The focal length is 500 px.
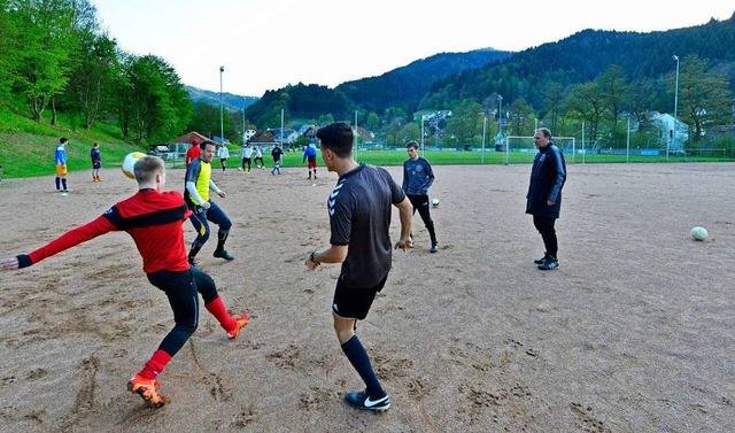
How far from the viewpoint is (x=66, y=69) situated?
165 feet

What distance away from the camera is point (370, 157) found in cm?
5831

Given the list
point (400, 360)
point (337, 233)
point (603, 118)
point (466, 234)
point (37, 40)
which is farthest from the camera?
point (603, 118)

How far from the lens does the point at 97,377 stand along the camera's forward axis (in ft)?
13.4

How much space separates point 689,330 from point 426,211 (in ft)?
15.1

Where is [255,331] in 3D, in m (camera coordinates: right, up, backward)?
(-1.14, -1.17, -5.07)

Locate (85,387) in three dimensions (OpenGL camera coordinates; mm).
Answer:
(-2205, -1338, -3883)

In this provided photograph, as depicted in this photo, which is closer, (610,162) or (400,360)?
(400,360)

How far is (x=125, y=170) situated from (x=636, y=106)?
85453mm

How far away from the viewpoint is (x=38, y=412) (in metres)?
3.52

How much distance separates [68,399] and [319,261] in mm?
2276

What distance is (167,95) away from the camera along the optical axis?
244 ft

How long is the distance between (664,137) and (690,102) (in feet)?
17.1

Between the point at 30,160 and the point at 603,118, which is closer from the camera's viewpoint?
the point at 30,160

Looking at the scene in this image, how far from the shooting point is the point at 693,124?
213 feet

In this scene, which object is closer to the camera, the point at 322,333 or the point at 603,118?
the point at 322,333

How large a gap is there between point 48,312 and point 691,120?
7636cm

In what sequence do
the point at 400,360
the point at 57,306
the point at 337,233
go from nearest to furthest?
1. the point at 337,233
2. the point at 400,360
3. the point at 57,306

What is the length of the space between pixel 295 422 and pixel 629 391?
2.52 meters

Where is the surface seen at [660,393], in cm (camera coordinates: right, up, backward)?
(221, -133, -374)

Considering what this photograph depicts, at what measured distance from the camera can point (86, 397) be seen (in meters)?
3.72

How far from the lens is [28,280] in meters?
6.89

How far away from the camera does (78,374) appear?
4105 mm
